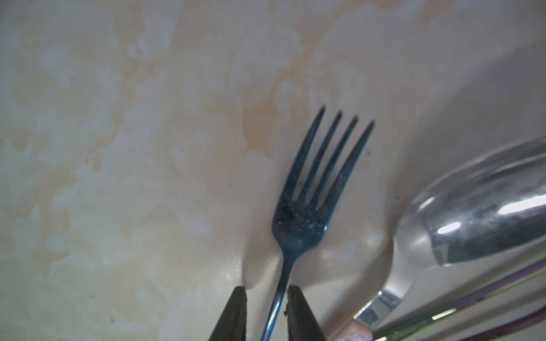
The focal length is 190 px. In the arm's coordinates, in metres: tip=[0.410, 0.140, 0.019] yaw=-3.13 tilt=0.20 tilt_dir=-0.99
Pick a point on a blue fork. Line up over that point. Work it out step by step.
Blue fork: pixel (301, 224)
Spot straight below the gripper: (280, 285)
Gap right in the picture ≈ 0.008 m
Gap up in the picture ≈ 0.032 m
Picture right, in the arm's axes = (cos(yaw), sin(yaw)) = (cos(-3.13), sin(-3.13)) = (-1.000, -0.012)
Picture up, in the arm's axes = (-sin(yaw), cos(yaw)) = (0.012, -1.000)
Move = gap right × picture right + gap up × picture up = 0.008 × (-1.000, -0.012) + 0.032 × (0.012, -1.000) = (-0.008, -0.032) m
Goal = tip + move = (0.410, 0.140) + (-0.008, -0.032) = (0.402, 0.108) m
Length of the move = √((-0.008)² + (-0.032)²) = 0.033 m
Lined up before the move (within 0.02 m)? 0.033 ≥ 0.02, so no
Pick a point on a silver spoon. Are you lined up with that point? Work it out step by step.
Silver spoon: pixel (472, 212)
Spot straight below the gripper: (280, 285)
Gap right in the picture ≈ 0.069 m
Gap up in the picture ≈ 0.044 m
Picture right, in the arm's axes = (cos(yaw), sin(yaw)) = (cos(-3.13), sin(-3.13)) = (-1.000, -0.012)
Picture up, in the arm's axes = (-sin(yaw), cos(yaw)) = (0.012, -1.000)
Move = gap right × picture right + gap up × picture up = 0.069 × (-1.000, -0.012) + 0.044 × (0.012, -1.000) = (-0.068, -0.045) m
Goal = tip + move = (0.410, 0.140) + (-0.068, -0.045) = (0.342, 0.095) m
Length of the move = √((-0.068)² + (-0.045)²) = 0.082 m
Lined up (within 0.02 m)? 0.082 ≥ 0.02, so no
